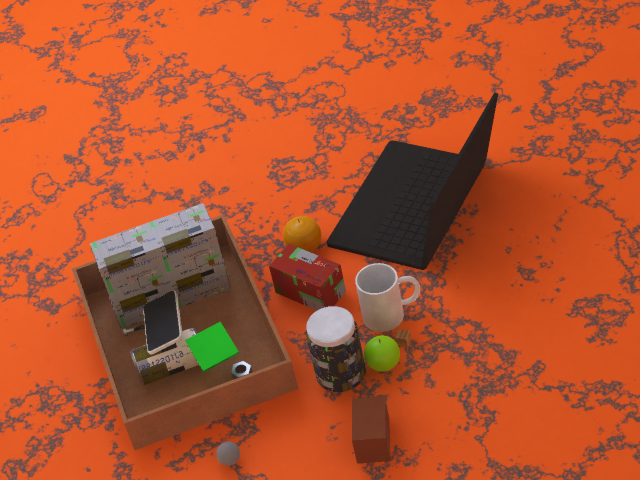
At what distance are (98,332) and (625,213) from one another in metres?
0.995

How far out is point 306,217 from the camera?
9.556 ft

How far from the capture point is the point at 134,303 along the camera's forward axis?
2832 mm

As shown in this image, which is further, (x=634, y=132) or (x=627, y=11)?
(x=627, y=11)

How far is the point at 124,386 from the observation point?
276.8 cm

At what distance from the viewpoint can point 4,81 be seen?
135.71 inches

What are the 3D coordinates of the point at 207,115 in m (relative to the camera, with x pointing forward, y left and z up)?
(3.259, 0.235, 0.260)

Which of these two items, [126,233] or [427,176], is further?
[427,176]

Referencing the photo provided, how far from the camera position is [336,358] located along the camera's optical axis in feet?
8.586

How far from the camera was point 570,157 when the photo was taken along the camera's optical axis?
300.6 centimetres

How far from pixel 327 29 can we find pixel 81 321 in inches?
35.97

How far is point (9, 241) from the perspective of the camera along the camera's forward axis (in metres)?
3.082

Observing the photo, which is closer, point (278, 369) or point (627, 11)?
point (278, 369)

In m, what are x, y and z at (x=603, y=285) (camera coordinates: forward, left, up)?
(2.766, -0.502, -0.081)

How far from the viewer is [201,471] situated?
8.578ft

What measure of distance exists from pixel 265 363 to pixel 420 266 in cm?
34.1

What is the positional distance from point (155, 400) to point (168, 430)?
3.49 inches
